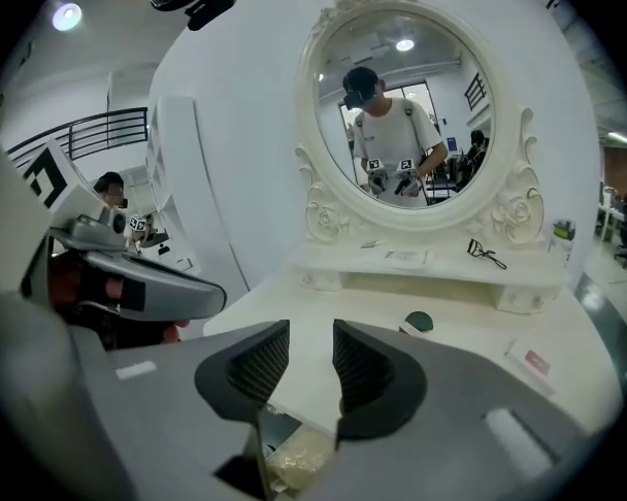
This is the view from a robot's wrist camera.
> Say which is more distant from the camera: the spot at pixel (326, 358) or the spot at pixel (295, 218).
Probably the spot at pixel (295, 218).
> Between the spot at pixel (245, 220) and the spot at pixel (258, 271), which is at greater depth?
That's the spot at pixel (258, 271).
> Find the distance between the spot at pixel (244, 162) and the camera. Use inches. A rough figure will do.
24 inches, roughly.
